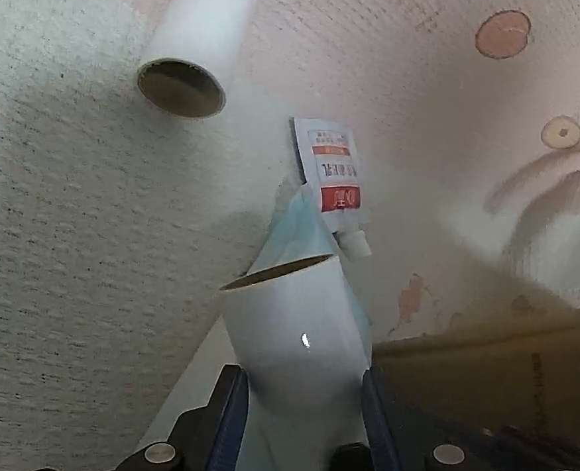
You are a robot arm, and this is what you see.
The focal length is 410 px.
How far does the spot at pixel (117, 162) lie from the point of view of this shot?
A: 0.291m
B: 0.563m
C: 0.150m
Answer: C: 0.150m
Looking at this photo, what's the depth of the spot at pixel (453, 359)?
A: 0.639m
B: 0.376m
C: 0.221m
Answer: C: 0.221m
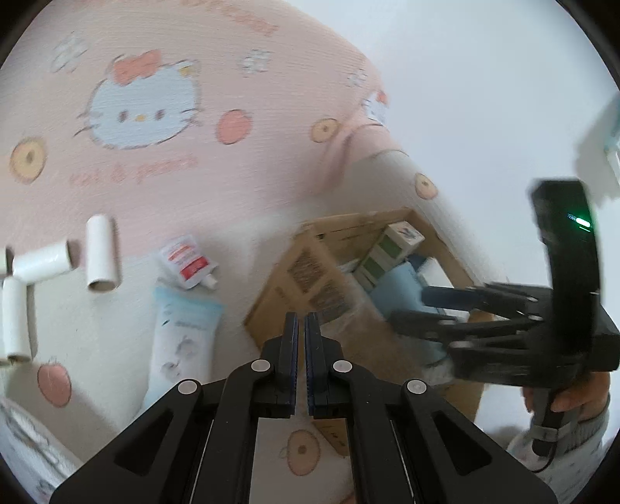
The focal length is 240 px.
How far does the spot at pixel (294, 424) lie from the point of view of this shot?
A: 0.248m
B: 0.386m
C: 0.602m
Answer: A: 0.248m
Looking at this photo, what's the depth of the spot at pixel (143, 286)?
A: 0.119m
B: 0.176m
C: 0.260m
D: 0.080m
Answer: C: 0.260m
